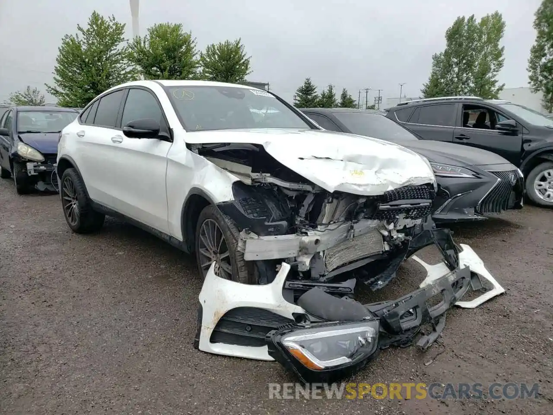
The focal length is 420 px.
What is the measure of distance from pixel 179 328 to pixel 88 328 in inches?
25.7

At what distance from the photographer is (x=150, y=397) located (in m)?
2.22

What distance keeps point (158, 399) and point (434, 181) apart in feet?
7.60

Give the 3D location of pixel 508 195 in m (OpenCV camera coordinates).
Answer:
(2.88, -0.15, 5.18)

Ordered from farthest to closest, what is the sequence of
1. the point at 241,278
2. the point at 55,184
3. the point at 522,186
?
1. the point at 55,184
2. the point at 522,186
3. the point at 241,278

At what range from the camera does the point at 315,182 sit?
8.09ft

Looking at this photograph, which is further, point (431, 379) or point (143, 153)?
point (143, 153)

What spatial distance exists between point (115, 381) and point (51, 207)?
220 inches

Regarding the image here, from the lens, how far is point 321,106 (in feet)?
133

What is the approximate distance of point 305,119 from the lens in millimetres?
4348

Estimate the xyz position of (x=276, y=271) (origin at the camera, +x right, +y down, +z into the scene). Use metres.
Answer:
(0.00, 0.42, 2.72)

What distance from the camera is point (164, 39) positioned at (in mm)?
25172

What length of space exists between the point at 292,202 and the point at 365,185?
51 centimetres

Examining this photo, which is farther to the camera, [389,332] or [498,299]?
[498,299]

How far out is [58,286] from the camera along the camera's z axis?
371cm

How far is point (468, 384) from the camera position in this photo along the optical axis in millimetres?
2309

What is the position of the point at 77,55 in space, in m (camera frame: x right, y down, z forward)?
(-11.50, -8.76, 24.14)

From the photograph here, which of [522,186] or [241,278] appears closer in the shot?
[241,278]

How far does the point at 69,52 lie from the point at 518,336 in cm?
2734

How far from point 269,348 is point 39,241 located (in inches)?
159

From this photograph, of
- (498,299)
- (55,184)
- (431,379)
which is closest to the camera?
(431,379)

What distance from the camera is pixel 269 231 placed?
8.52 ft

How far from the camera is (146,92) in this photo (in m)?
3.99
